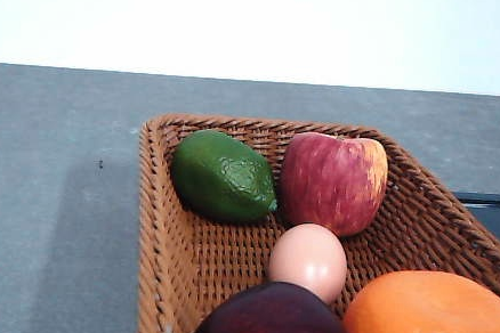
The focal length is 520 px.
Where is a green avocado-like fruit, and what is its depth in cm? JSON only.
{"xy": [224, 176], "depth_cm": 34.9}
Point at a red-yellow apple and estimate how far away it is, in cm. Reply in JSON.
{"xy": [332, 183], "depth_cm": 33.4}
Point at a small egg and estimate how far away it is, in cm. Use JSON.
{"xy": [306, 261], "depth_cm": 28.4}
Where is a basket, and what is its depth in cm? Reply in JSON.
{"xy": [167, 253], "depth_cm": 25.8}
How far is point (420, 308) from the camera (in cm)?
22.3
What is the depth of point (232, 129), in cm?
41.0
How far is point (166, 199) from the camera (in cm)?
31.6
